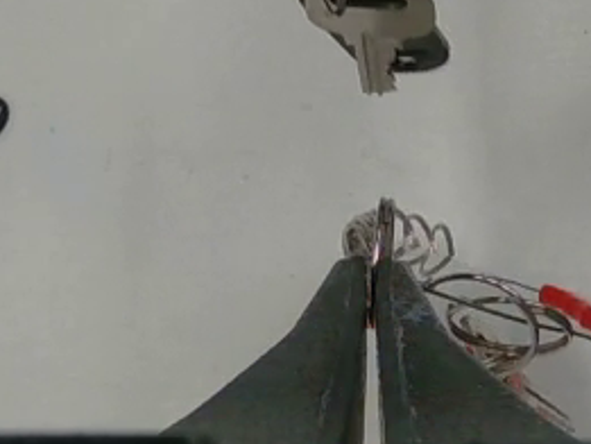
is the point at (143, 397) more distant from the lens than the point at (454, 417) Yes
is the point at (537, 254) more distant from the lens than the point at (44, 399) No
